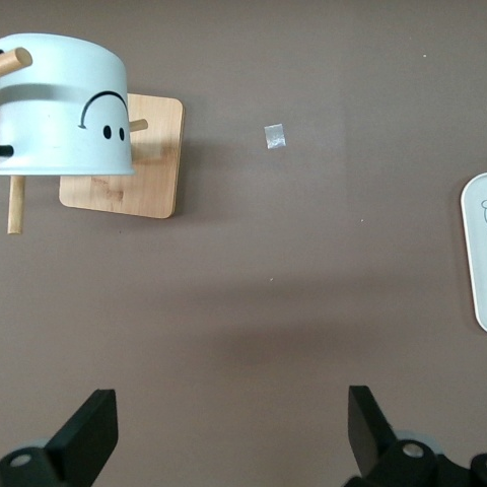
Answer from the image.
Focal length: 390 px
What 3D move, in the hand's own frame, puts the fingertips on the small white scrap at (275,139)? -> It's 3.0 centimetres right, 17.4 centimetres up and 37.3 centimetres forward in the gripper's frame.
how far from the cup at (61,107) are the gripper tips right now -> Close to 19.0 centimetres.
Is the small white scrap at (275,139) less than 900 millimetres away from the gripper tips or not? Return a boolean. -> true
